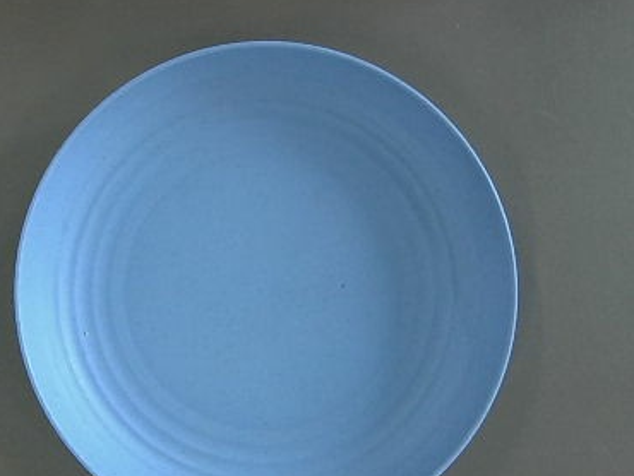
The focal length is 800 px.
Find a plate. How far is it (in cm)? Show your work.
Pixel: (266, 290)
Edges: (14, 292), (518, 292)
Apparent span = 518 - 14 = 504 px
Real span ≈ 22.8 cm
Depth = focal length × real span / apparent span = 800 × 22.8 / 504 = 36.2 cm
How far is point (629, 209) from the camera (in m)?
0.389
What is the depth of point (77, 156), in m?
0.362
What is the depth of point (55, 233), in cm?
36.7
